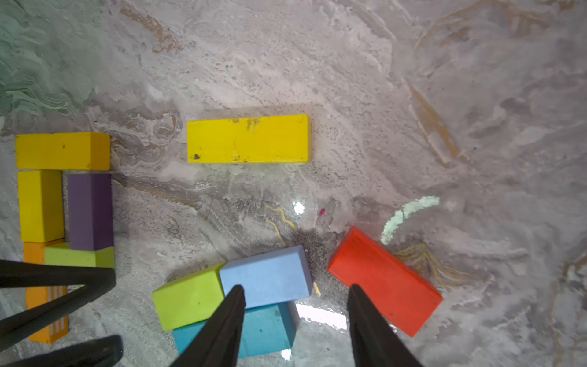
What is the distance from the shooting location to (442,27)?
12.5 centimetres

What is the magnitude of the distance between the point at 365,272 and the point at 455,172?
7.9 centimetres

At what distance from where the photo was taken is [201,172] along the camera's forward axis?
0.537 ft

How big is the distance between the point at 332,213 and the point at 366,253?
0.032 metres

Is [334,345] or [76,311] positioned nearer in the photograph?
[334,345]

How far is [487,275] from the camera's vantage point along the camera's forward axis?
124 mm

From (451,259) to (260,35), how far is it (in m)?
0.190

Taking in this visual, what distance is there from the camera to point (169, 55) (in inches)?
6.59

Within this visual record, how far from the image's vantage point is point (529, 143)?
0.117m

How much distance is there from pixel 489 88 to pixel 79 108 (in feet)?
1.052

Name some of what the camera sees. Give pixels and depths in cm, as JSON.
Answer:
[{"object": "light blue block", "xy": [266, 273], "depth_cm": 13.9}]

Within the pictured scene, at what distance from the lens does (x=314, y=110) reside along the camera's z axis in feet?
0.469

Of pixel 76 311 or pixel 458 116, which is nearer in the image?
pixel 458 116

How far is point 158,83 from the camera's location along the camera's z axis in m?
0.170

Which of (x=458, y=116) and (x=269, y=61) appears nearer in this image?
(x=458, y=116)

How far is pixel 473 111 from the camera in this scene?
0.123 metres

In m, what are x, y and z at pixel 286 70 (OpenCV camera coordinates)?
(-0.005, -0.072, 0.147)

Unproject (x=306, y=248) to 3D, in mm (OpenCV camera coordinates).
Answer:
(9, 45, 147)
